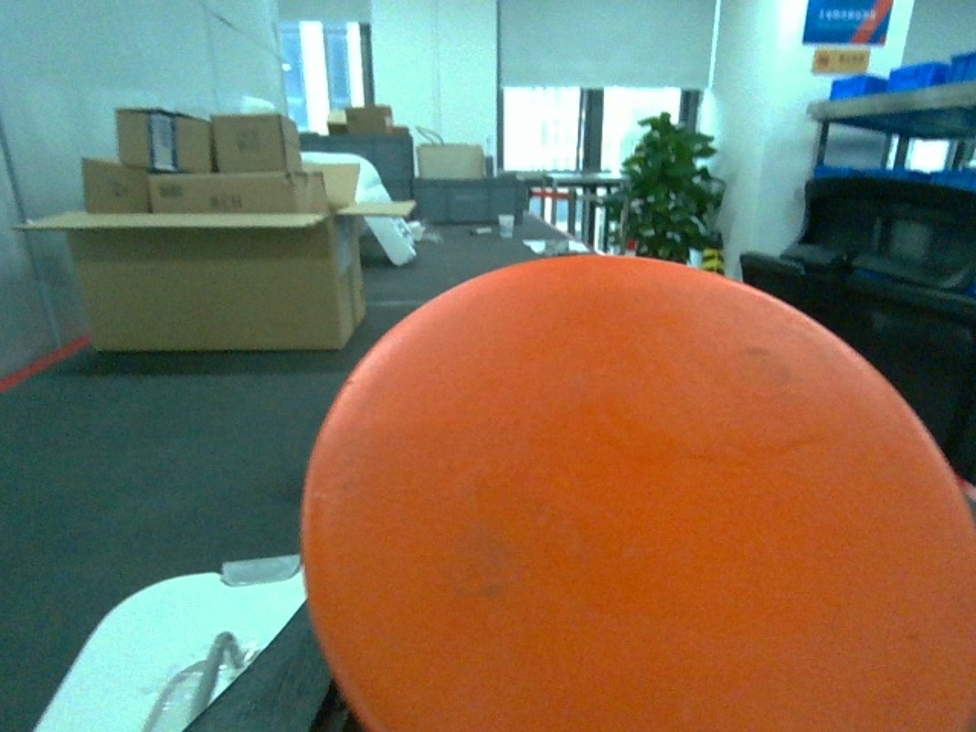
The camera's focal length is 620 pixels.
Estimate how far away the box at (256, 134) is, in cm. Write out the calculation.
Real size: about 9.2 cm
Endpoints: (256, 115), (256, 171)
Size in pixels = 171 - 115 = 56 px
Depth = focal length * real size / size in pixels = 620 * 9.2 / 56 = 101.9 cm
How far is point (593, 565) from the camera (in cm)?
6.1
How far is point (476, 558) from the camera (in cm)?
6.1
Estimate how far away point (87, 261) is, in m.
1.04
